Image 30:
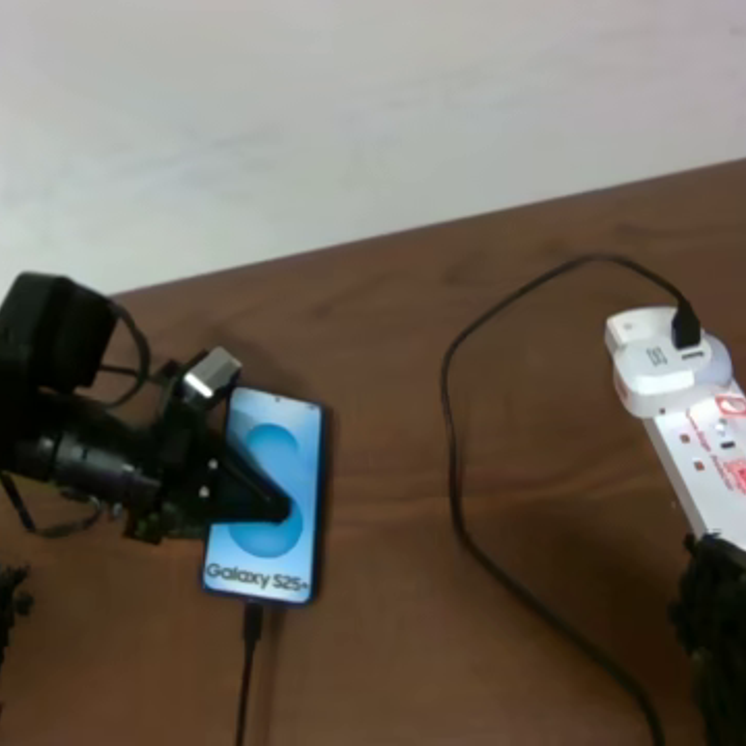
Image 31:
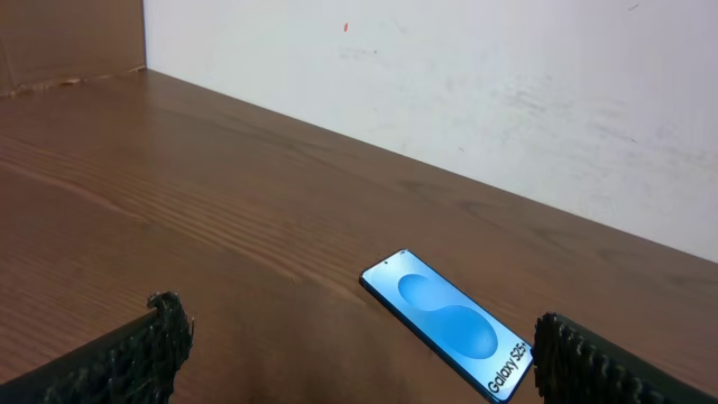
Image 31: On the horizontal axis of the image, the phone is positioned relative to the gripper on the right.
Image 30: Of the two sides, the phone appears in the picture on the left.
